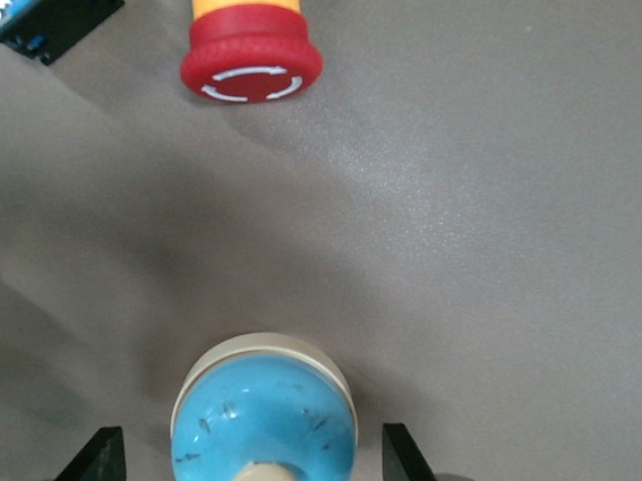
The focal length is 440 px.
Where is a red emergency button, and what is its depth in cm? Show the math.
Position in the image: (253, 53)
Edges: (189, 53), (318, 53)
Apparent size = 318 − 189 = 129 px
Real size ≈ 3.2 cm
Depth = focal length × real size / apparent size = 440 × 3.2 / 129 = 10.9 cm
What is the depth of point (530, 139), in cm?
14.0
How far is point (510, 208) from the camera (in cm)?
14.5
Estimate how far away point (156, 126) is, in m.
0.14
